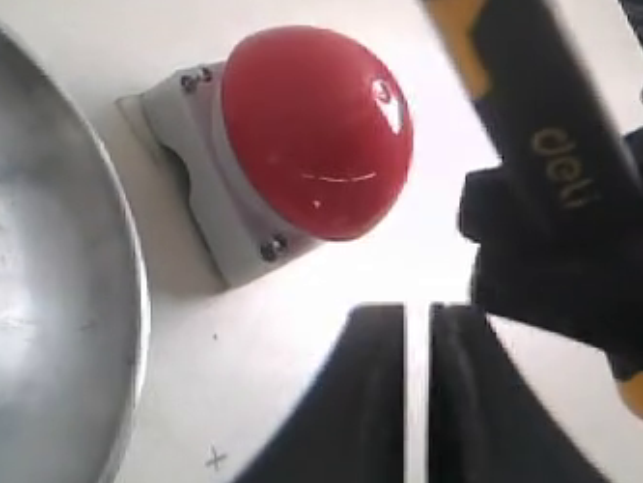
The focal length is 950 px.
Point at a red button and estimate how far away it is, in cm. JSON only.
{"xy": [313, 109], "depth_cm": 34.6}
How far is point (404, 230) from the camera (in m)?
0.47
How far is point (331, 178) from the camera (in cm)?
34.4
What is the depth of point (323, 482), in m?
0.08
